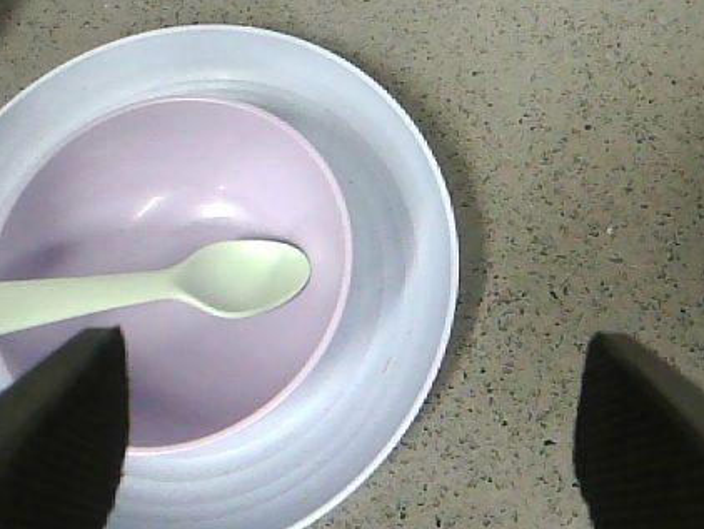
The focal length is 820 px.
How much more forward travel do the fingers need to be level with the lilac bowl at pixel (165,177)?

0.23 m

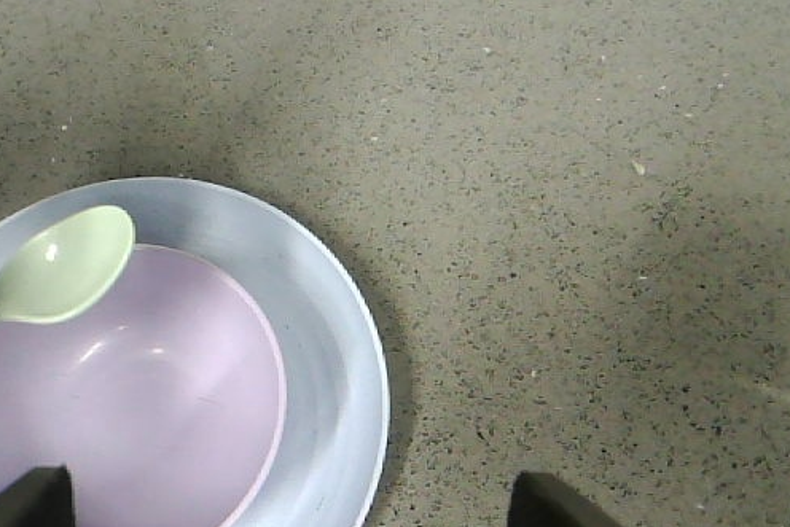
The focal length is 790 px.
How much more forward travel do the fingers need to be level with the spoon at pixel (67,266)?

0.14 m

